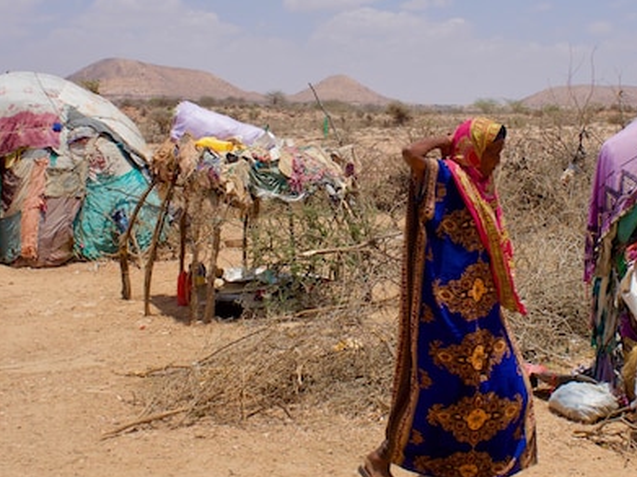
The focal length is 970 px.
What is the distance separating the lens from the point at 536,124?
1342 centimetres

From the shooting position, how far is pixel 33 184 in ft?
38.9

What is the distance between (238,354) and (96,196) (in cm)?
652

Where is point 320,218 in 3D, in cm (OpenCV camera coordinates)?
(2, -18, 876)

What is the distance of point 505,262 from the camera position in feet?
13.0

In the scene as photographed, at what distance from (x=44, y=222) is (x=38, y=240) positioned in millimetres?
227

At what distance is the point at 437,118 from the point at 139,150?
39.6ft

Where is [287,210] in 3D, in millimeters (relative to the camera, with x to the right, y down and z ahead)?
(-265, -245, 8586)

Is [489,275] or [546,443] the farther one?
[546,443]

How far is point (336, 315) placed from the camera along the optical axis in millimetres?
6251

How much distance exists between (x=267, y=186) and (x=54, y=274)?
13.5 ft

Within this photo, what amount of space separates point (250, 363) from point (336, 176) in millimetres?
3097

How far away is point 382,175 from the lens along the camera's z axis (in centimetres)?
1311

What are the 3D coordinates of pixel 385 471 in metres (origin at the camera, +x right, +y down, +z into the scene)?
(0.31, 1.06, 4.41)

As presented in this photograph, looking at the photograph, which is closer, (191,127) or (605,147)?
(605,147)

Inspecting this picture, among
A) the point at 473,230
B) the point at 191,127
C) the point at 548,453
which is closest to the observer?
the point at 473,230

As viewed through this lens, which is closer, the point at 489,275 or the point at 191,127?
the point at 489,275

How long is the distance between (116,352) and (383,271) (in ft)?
7.23

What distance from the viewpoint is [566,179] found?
1035 cm

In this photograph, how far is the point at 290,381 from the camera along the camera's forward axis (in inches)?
230

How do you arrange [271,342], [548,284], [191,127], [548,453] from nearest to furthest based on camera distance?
[548,453]
[271,342]
[548,284]
[191,127]

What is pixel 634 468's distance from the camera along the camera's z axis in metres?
4.93

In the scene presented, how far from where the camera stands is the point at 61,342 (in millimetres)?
8060
